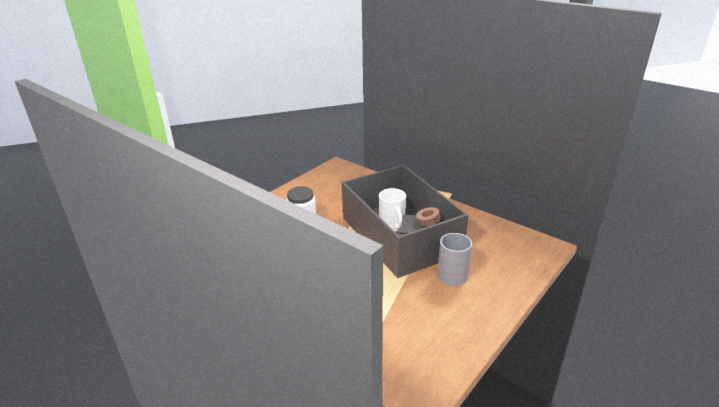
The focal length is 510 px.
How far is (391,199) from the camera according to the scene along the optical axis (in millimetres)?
1424

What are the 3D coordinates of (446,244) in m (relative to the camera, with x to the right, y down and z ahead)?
(0.209, 0.099, 1.229)

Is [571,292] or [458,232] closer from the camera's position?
[458,232]

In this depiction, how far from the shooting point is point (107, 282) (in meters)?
1.15

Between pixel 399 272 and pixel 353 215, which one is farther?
pixel 353 215

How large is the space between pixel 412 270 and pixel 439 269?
0.225 ft

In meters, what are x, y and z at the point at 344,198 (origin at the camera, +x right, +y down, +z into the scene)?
(-0.041, -0.013, 1.412)

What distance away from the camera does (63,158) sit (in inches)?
38.64

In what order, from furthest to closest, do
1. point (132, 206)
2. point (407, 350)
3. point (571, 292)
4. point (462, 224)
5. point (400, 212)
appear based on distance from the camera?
point (571, 292)
point (400, 212)
point (462, 224)
point (407, 350)
point (132, 206)

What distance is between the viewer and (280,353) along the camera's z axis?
725mm

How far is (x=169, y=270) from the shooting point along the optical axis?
0.87m

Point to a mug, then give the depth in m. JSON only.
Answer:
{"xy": [392, 209], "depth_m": 1.358}

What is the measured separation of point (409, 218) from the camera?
4.400 feet

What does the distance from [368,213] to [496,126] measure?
1.714 ft

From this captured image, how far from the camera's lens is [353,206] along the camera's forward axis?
1.36 metres

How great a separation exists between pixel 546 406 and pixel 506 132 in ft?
3.40

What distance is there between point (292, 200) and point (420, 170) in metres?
0.64

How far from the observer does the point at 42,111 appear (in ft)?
3.09
